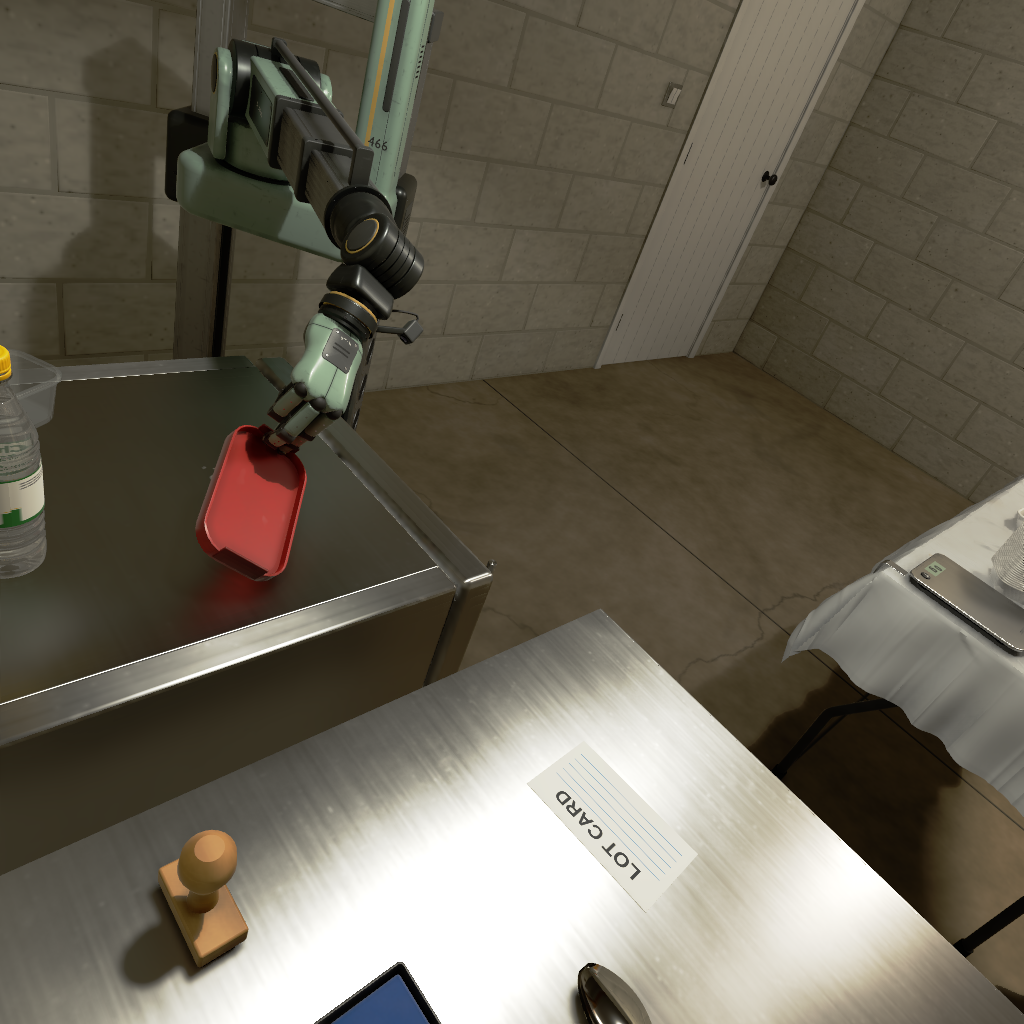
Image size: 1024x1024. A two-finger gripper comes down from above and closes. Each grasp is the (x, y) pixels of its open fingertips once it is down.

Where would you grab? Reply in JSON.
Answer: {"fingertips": [[156, 879], [253, 877]]}

